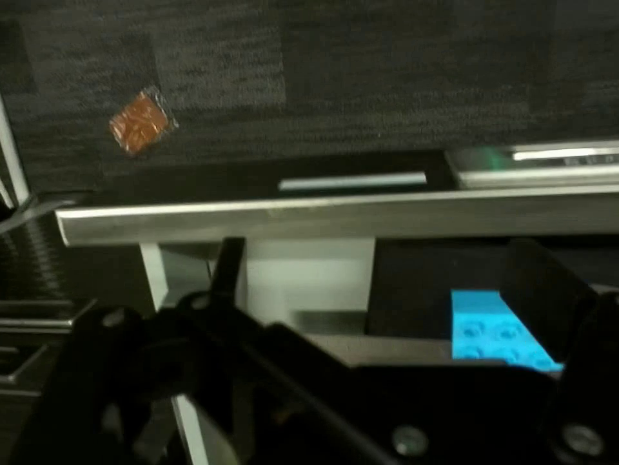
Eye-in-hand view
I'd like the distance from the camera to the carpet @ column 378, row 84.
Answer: 1.020 m
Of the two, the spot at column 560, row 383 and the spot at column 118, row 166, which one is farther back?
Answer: The spot at column 118, row 166
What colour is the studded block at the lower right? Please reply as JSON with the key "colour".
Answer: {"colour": "blue"}
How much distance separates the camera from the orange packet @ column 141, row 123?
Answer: 1.136 m
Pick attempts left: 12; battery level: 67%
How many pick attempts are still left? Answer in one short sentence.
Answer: There are 12 pick attempts left.
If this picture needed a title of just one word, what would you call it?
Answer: Gripper
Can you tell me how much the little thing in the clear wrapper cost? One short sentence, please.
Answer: I can't tell its price from a photo.
